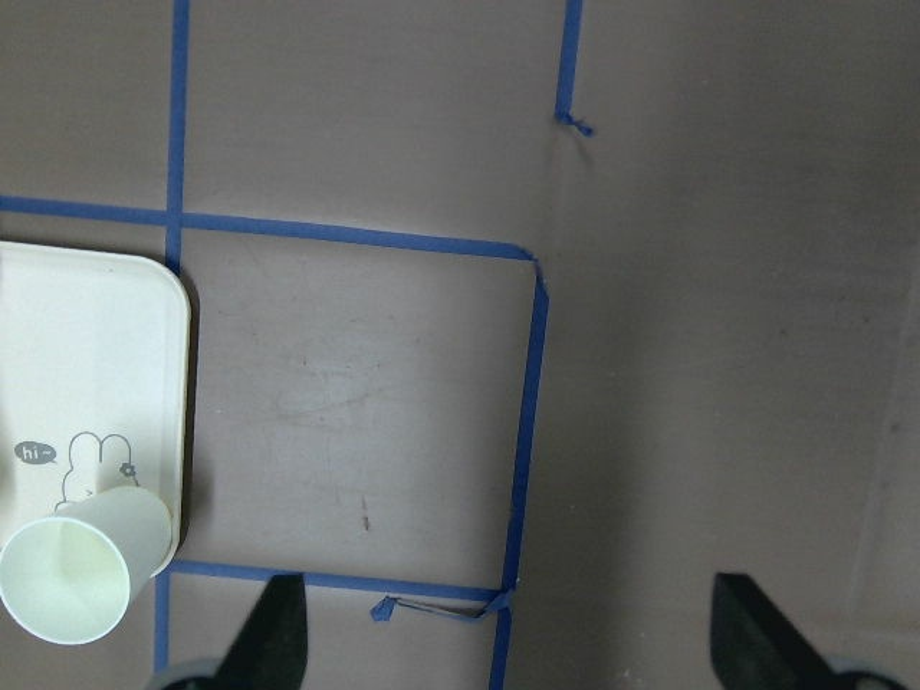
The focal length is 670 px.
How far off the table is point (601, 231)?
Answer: It's 0.0cm up.
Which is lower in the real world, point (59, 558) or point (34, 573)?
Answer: It's point (59, 558).
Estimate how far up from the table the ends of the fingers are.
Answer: I'd estimate 28.5cm.
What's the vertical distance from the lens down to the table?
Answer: The camera is at 43.5cm.
